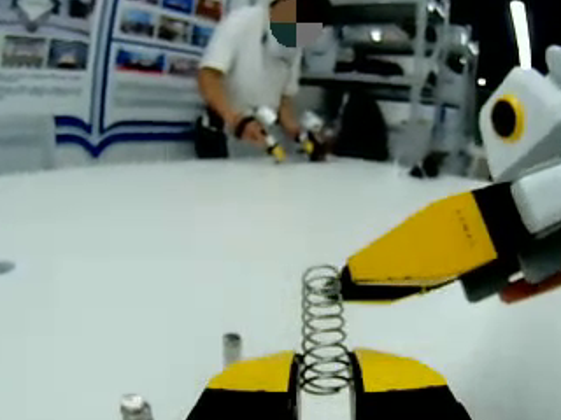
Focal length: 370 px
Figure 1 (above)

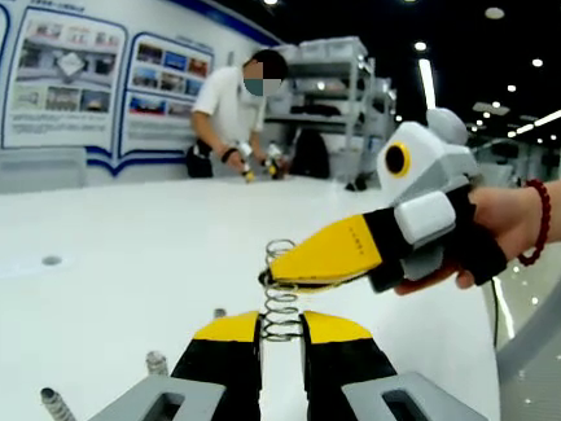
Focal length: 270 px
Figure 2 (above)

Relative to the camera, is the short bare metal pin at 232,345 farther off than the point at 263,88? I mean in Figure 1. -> nope
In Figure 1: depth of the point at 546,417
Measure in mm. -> ~194 millimetres
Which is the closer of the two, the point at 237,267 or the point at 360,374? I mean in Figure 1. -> the point at 360,374
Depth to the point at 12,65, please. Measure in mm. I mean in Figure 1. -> ~1516 millimetres
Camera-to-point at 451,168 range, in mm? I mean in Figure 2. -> ~156 millimetres
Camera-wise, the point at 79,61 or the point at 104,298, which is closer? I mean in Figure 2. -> the point at 104,298
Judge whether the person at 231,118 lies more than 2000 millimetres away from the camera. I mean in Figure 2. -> nope
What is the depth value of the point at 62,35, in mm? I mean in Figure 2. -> ~1206 millimetres
